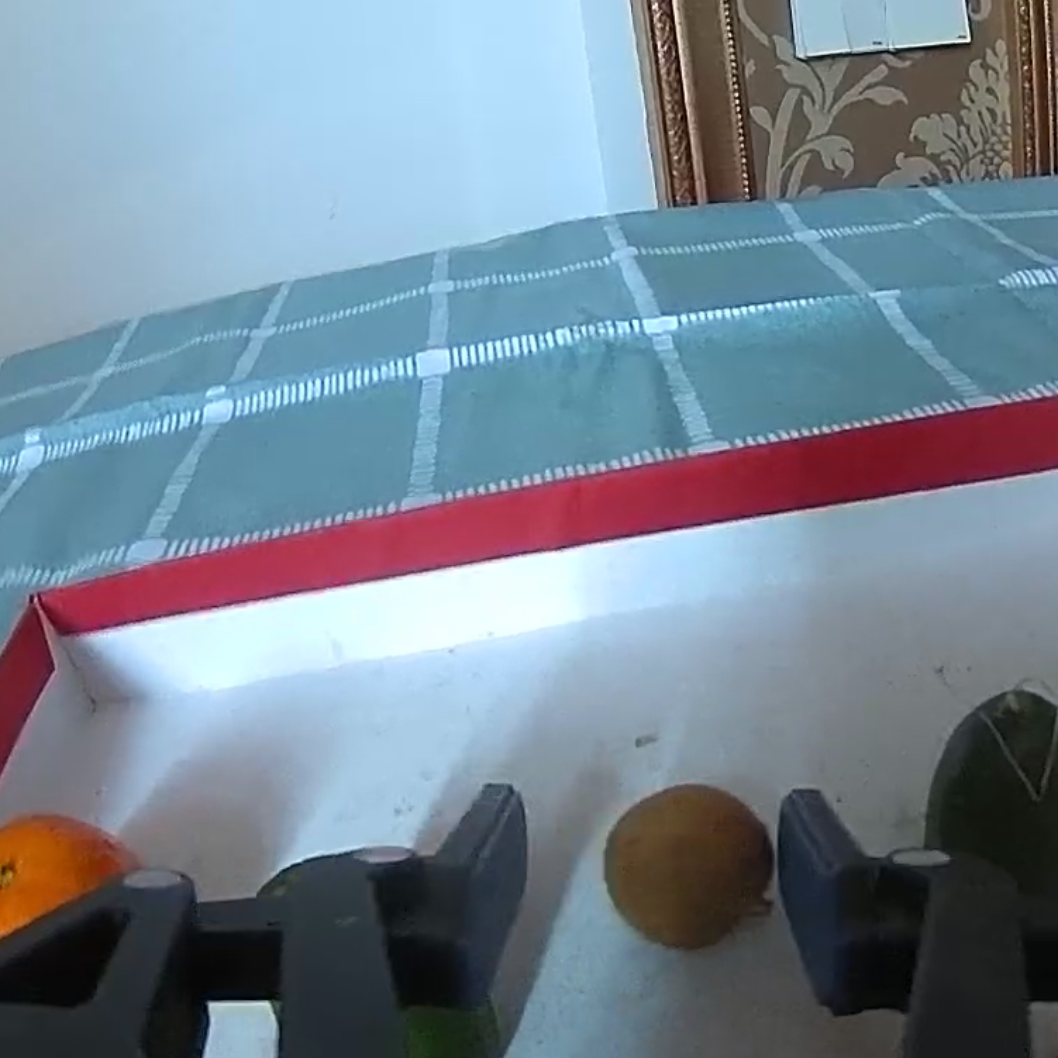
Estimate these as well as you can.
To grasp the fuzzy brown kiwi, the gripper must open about 1.1 inches.
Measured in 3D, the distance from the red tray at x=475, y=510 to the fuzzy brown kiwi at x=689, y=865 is 4.2 inches.
